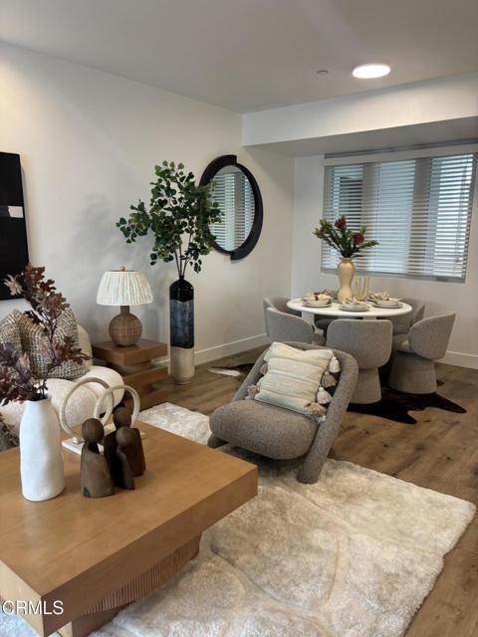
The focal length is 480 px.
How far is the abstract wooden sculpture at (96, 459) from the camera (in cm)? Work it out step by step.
Edge pixels: (86, 420), (98, 498)
Actual size ≈ 30.8 cm
Apparent size = √((98 − 86)² + (498 − 420)²) = 79 px
Distance = focal length × actual size / apparent size = 480 × 30.8 / 79 = 187.1 cm
